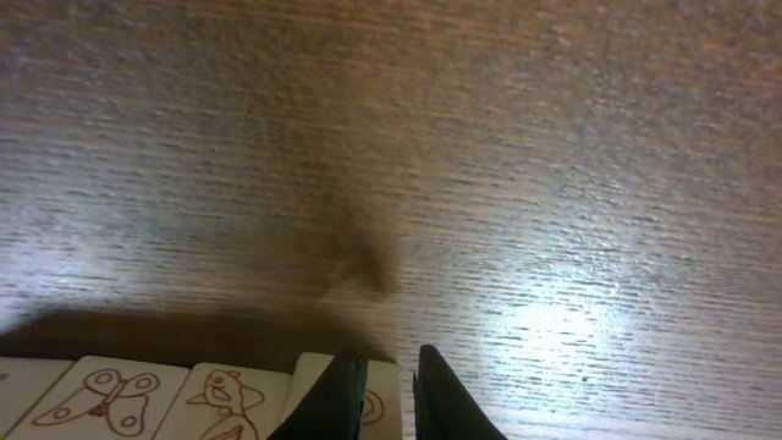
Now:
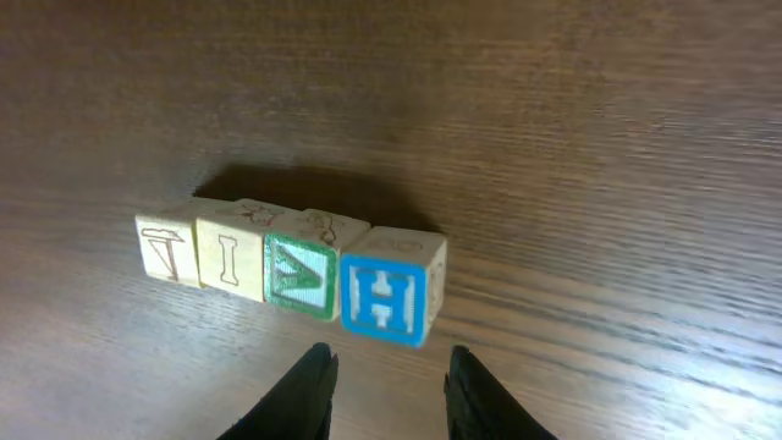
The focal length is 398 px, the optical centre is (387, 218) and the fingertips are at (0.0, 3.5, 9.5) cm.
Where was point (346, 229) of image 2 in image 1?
[267, 409]
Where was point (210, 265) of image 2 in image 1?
out of view
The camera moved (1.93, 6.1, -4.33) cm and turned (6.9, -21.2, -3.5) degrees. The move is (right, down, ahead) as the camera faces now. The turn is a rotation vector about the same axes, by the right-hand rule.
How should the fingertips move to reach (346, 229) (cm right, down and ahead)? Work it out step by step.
In image 1: (267, 409)
Lens distortion: small
With the camera's turn undone = (267, 409) rotated by (-6.9, 21.2, 3.5) degrees = (402, 458)
Shift in y = 458 − 229 = 229 px
Pixels from centre = 458 − 218 = 240 px
Depth = (focal length × move down − pixels from centre × move ahead) / shift = (398 × 6.1 − 240 × (-4.33)) / 229 = (2427.8 − (-1039.2)) / 229 = 3467 / 229 = 15.1 cm
Right of the camera = (x − centre x) × depth / focal length = (346 − 387) × 15.1 / 398 = -1.6 cm
Down from the camera = (y − centre y) × depth / focal length = (229 − 218) × 15.1 / 398 = 0.4 cm
Offset = (right, down, depth) − fingertips = (-1.6, 0.4, 15.1) − (0.0, 3.5, 9.5) = (-1.6, -3.1, 5.6) cm
Between the fingers? no
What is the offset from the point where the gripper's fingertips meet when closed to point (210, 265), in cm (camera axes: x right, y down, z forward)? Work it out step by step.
In image 1: out of view, so can't triangulate
Depth ≈ 15.6 cm
Right of the camera = (x − centre x) × depth / focal length = (210 − 387) × 15.6 / 398 = -6.9 cm
Down from the camera = (y − centre y) × depth / focal length = (265 − 218) × 15.6 / 398 = 1.8 cm
Offset = (right, down, depth) − fingertips = (-6.9, 1.8, 15.6) − (0.0, 3.5, 9.5) = (-6.9, -1.7, 6.1) cm
Between the fingers? no
